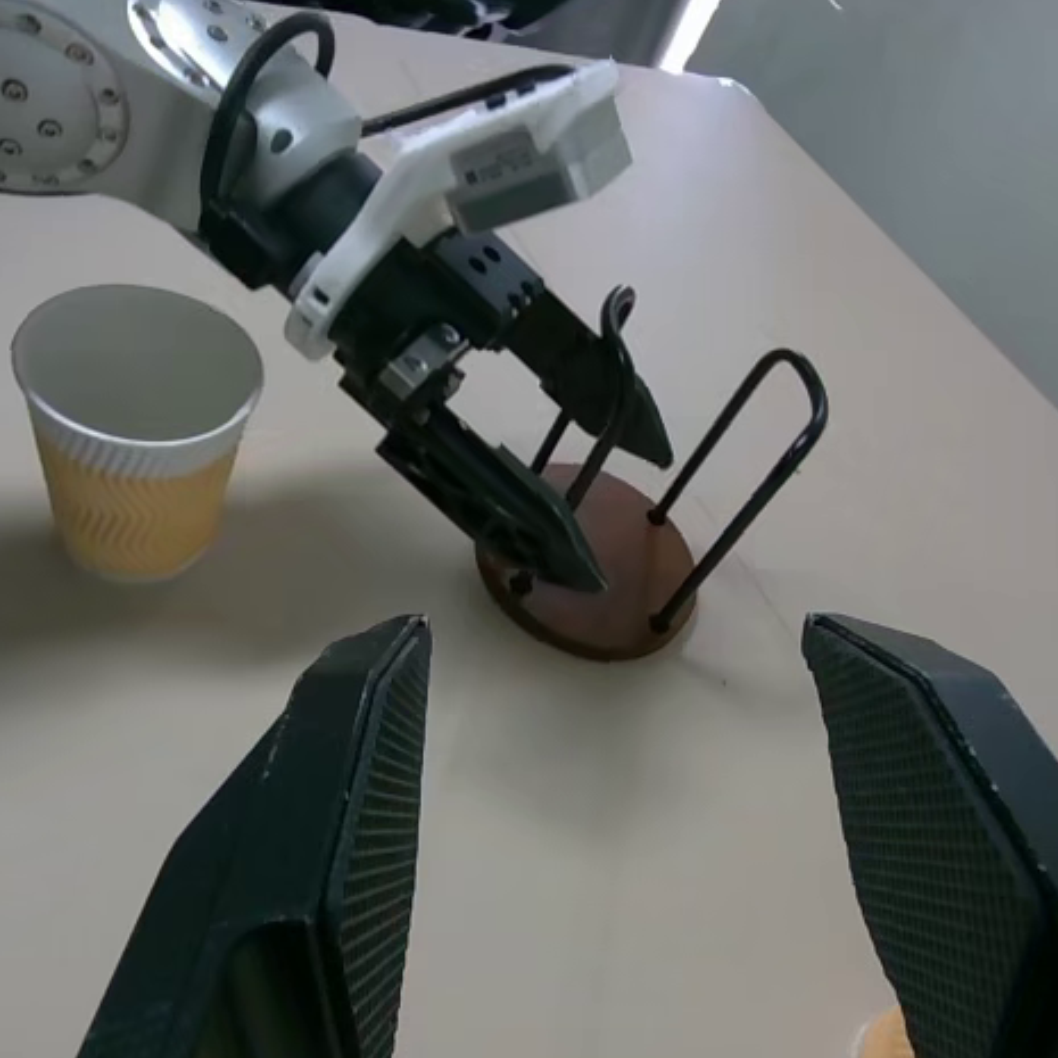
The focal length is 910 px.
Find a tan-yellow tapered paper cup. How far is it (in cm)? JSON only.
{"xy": [139, 378], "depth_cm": 32.0}
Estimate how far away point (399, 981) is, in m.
0.081
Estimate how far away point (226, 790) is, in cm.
7.1
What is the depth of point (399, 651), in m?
0.091
